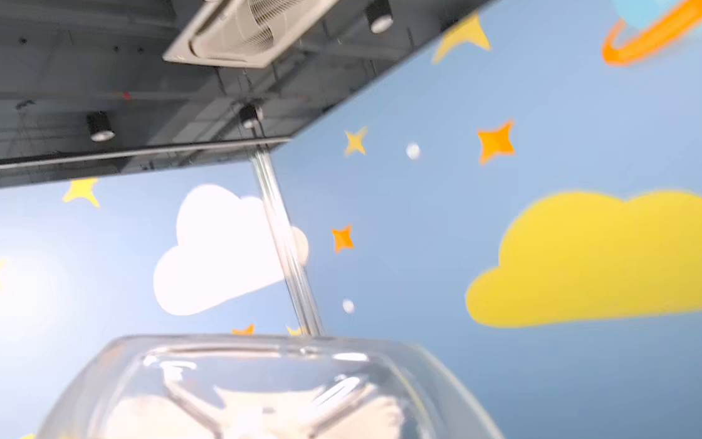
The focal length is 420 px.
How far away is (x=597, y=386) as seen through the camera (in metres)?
0.656

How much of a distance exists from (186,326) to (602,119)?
64.0 cm

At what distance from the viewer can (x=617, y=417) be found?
64.6cm

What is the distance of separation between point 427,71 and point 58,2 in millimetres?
1780

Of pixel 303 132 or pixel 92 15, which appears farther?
pixel 92 15

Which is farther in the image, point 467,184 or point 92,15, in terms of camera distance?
point 92,15

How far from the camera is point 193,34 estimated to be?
2.036 meters

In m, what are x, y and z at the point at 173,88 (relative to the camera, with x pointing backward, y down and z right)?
(-2.531, -0.731, -1.077)

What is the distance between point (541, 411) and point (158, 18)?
222.3 centimetres

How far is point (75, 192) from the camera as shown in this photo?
56.6 centimetres

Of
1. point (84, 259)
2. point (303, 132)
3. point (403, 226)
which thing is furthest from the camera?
point (303, 132)

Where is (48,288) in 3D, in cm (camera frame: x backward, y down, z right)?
(-49.9, 8.2, -41.3)

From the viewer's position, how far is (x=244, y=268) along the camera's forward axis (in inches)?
31.73

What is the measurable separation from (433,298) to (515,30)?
0.377 meters

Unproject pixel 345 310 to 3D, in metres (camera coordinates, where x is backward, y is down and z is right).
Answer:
(-0.872, 0.177, -0.014)

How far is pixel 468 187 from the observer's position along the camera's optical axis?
28.82 inches

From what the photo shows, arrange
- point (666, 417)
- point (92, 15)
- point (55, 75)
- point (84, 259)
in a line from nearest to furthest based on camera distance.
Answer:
point (84, 259), point (666, 417), point (92, 15), point (55, 75)

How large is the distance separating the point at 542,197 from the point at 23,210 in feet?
2.361

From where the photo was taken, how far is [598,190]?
25.63 inches

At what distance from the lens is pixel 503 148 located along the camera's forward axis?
0.704m

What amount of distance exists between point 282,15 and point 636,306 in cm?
202.2

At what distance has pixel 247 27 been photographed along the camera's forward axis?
217.7 cm
